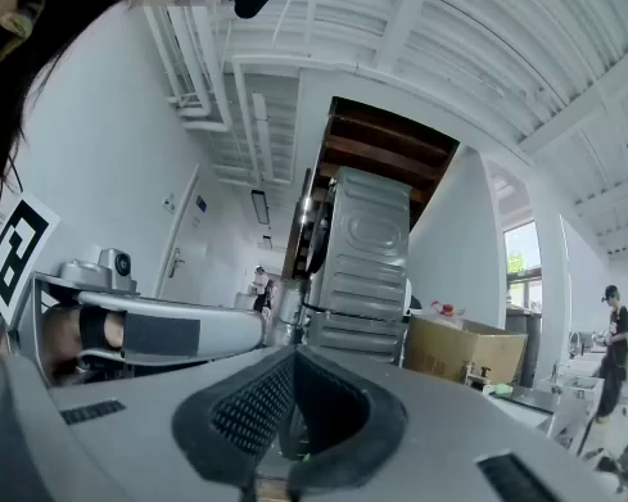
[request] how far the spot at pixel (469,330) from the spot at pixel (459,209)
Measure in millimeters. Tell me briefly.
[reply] Roughly 1100 mm in a straight line.
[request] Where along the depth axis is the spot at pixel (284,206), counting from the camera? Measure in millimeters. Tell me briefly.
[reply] 3113 mm.
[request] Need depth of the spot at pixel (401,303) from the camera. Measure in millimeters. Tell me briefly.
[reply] Close to 973 mm.
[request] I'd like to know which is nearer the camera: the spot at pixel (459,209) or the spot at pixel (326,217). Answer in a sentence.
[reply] The spot at pixel (326,217) is nearer the lens.
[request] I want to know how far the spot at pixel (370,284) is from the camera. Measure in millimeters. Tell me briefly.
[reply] Roughly 965 mm from the viewpoint.
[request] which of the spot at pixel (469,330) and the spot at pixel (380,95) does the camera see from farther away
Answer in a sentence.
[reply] The spot at pixel (380,95) is the more distant one.
